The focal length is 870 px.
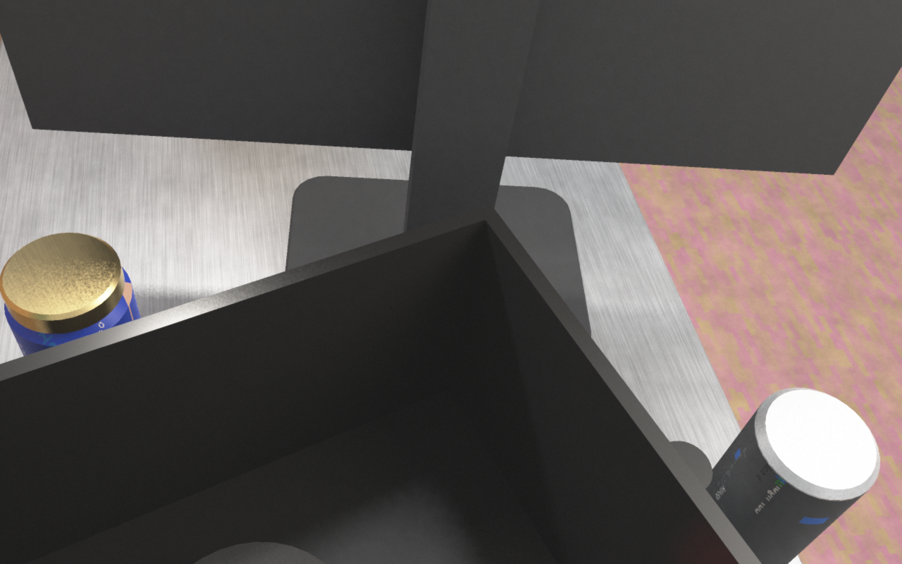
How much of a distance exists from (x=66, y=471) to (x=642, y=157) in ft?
1.27

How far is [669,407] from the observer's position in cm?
60.1

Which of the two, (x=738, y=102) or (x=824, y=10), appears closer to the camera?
(x=824, y=10)

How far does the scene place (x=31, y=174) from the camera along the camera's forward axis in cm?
66.8

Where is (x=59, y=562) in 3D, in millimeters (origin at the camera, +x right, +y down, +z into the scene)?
(-218, 157, 485)

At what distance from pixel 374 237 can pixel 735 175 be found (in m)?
1.61

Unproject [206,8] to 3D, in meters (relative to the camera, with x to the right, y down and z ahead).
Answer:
(-0.132, -0.148, 0.470)

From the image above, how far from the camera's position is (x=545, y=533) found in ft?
1.71

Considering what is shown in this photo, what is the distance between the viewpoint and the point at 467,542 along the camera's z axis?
20.46 inches

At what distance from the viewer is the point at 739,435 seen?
48.4 centimetres

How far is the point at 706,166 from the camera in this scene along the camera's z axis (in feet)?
1.89

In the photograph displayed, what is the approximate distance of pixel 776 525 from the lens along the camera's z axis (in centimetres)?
46.6

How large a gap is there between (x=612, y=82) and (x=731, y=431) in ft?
0.83

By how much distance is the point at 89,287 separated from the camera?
427 mm

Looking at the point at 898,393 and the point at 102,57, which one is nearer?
the point at 102,57

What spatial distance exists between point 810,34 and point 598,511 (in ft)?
0.97

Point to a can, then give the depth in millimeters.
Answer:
[793,471], 438 millimeters

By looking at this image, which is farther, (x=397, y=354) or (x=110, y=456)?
(x=397, y=354)
